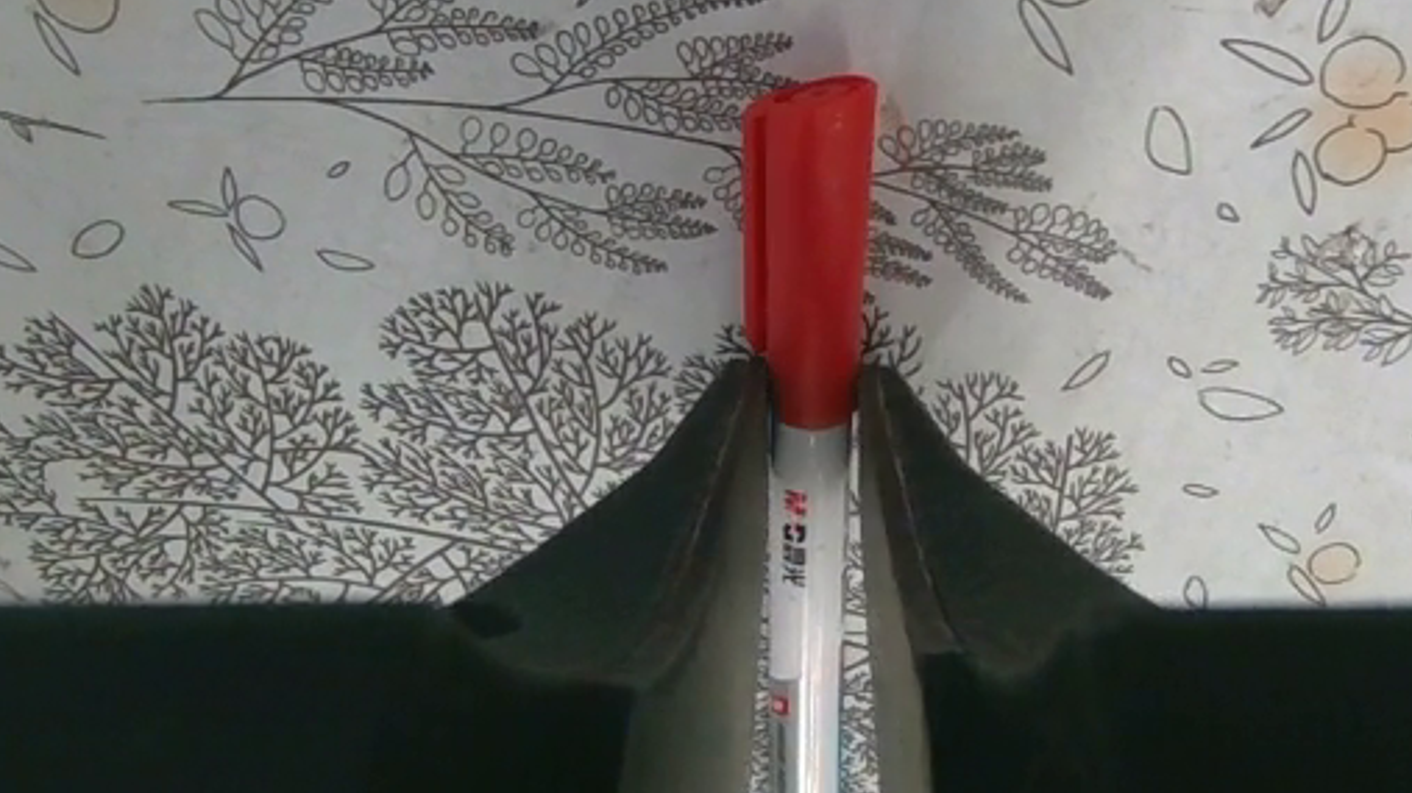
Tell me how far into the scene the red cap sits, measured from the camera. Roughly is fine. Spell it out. Five inches
